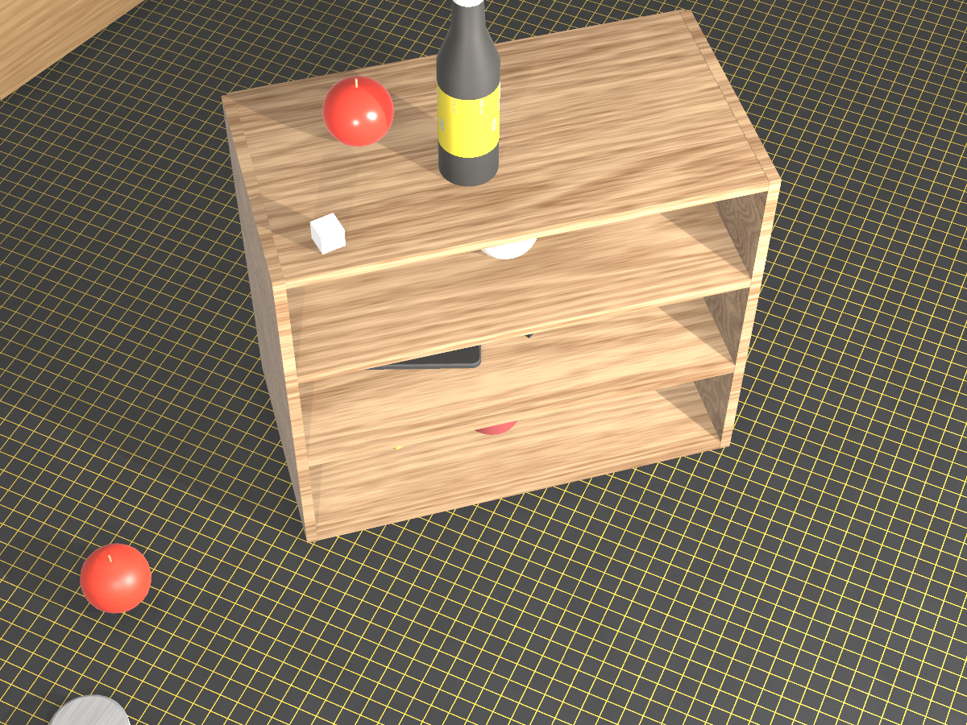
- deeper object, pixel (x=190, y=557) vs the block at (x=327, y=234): pixel (x=190, y=557)
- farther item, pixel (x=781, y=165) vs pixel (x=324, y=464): pixel (x=781, y=165)
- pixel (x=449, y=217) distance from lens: 1.70 metres
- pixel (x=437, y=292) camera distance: 1.84 metres
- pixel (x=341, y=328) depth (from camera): 1.80 metres
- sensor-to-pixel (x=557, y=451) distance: 2.07 metres
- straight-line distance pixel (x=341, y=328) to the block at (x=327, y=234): 0.17 metres
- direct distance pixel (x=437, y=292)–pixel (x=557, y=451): 0.32 metres
